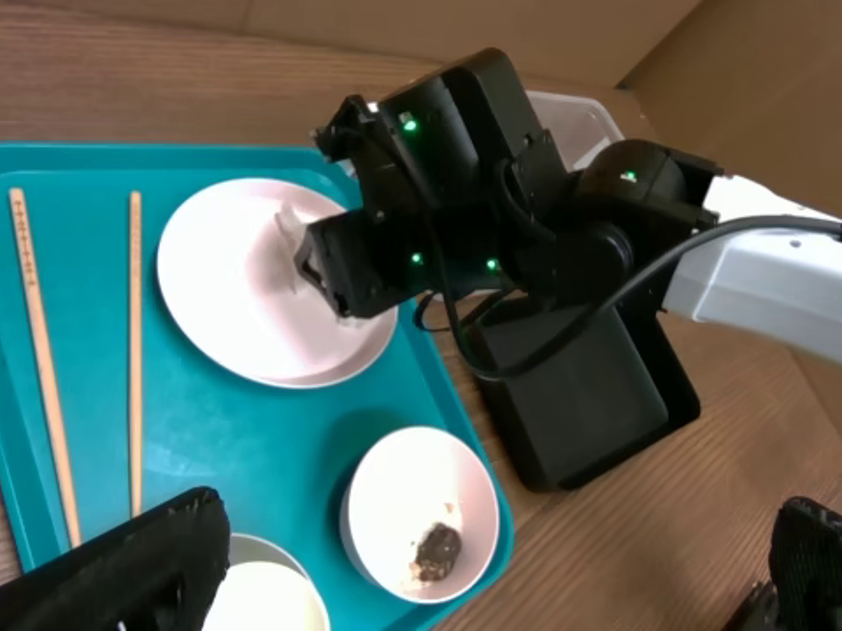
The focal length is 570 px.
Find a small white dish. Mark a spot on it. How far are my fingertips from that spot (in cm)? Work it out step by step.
Where the fingertips would meet: at (495, 518), depth ≈ 9.5 cm
Small white dish: at (420, 484), depth ≈ 44.3 cm
Ahead = object depth - fingertip depth = 44.3 - 9.5 = 34.8 cm
Right of the fingertips ≈ -6.2 cm
Down from the fingertips ≈ 9.7 cm
Straight-line distance = sqrt(ahead^2 + right^2 + down^2) = sqrt(34.8^2 + (-6.2)^2 + 9.7^2) = 36.7 cm
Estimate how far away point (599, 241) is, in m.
0.260
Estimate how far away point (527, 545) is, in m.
0.493
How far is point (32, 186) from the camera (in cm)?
38.7
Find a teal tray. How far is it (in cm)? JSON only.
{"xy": [260, 440], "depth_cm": 40.2}
